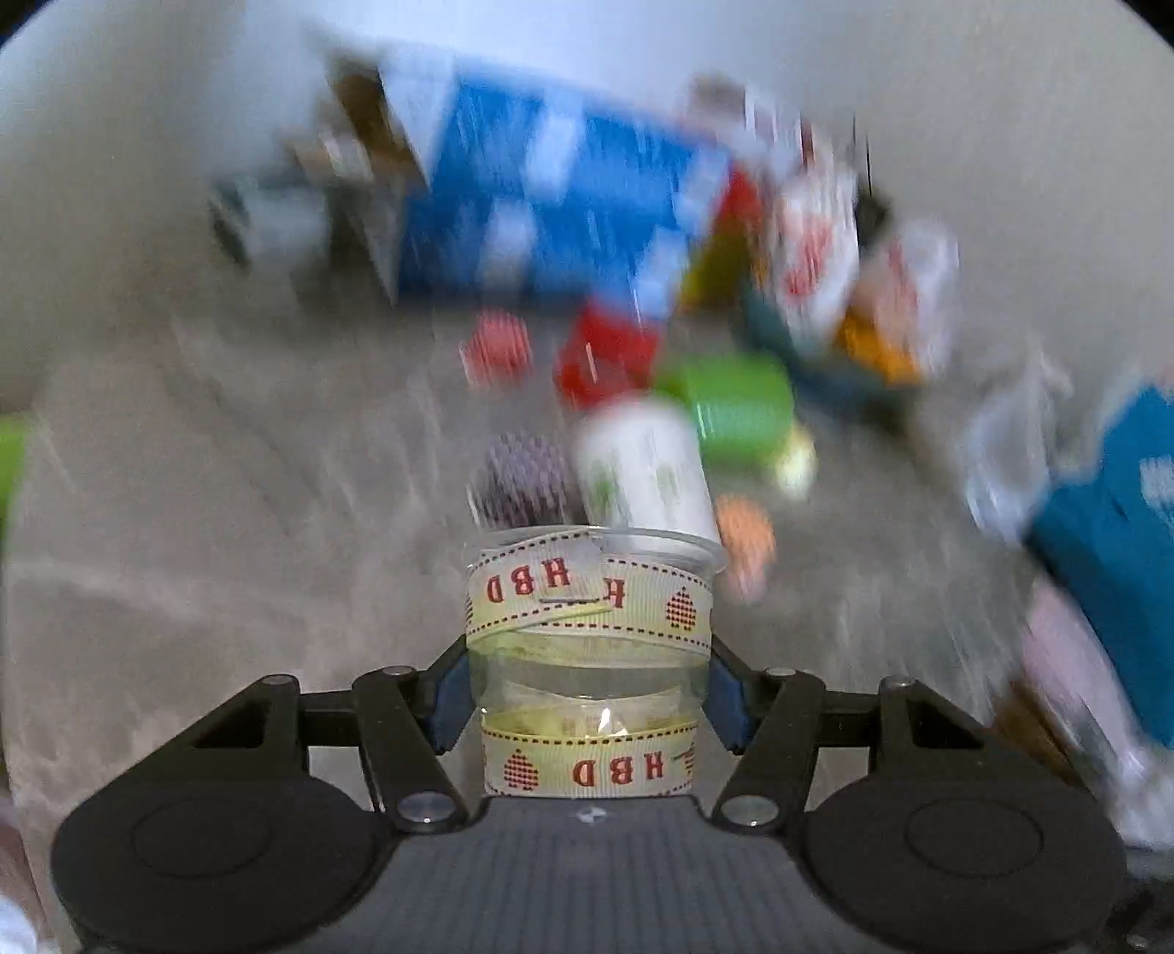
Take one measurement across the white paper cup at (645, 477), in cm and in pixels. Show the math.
Physical size: about 5.8 cm
Edges: (582, 491), (701, 465)
Apparent size = sqrt((701 - 582)^2 + (491 - 465)^2) = 122 px
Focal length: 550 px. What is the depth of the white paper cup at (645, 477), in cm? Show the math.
Depth = focal length * physical size / apparent size = 550 * 5.8 / 122 = 26.1 cm
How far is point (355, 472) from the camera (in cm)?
26.4
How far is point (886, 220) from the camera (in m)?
0.796
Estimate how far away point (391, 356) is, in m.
0.350
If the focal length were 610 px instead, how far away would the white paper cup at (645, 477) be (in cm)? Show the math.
Depth = focal length * physical size / apparent size = 610 * 5.8 / 122 = 29.0 cm
